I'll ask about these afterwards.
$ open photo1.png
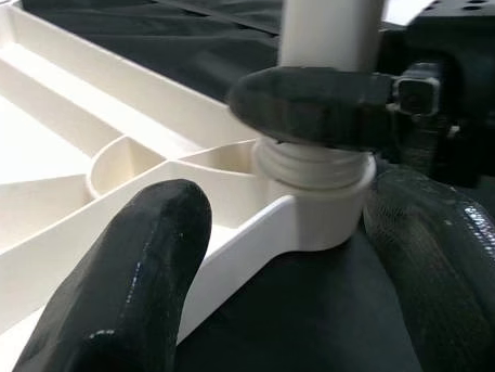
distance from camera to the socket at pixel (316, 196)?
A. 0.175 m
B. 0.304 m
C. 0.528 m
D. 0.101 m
A.
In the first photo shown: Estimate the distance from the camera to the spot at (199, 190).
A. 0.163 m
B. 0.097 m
B.
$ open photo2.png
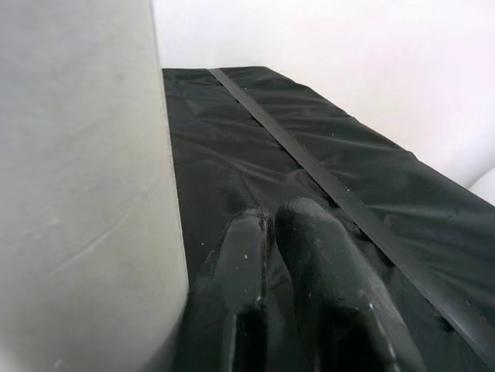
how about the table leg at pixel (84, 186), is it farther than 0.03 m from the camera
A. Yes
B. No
A.
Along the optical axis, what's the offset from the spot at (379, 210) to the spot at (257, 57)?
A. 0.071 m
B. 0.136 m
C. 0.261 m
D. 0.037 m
C.
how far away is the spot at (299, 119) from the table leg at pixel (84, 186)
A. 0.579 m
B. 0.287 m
B.
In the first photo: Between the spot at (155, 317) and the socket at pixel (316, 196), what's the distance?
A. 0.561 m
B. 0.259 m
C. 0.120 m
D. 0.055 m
C.
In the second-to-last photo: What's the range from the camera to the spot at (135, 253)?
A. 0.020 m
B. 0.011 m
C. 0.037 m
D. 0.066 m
D.
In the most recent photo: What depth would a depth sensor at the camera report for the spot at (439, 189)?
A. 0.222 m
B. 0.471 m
A.
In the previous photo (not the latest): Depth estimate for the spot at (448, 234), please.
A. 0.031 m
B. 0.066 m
B.
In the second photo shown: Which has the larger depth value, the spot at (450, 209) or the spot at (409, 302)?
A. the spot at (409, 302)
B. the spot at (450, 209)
B.
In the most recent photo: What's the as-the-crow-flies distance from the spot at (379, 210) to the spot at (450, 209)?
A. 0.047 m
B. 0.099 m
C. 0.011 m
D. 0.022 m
A.
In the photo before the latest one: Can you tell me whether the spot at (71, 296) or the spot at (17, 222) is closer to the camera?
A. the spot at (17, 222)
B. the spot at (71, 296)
B.
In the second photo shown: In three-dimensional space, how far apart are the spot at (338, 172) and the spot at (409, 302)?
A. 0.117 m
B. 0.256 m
A.
